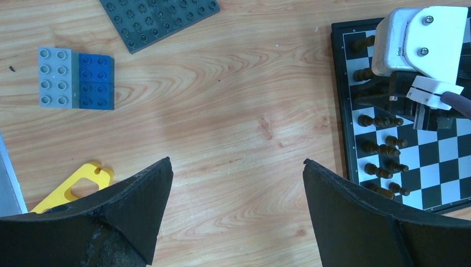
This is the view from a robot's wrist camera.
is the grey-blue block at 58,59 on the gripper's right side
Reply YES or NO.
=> NO
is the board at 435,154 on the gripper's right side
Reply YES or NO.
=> YES
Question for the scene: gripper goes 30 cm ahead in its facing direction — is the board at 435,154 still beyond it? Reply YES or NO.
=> NO
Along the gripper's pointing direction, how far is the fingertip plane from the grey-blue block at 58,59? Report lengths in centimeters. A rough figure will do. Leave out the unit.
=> 14
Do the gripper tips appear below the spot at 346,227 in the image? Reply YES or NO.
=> NO
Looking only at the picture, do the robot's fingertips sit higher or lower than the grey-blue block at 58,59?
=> lower
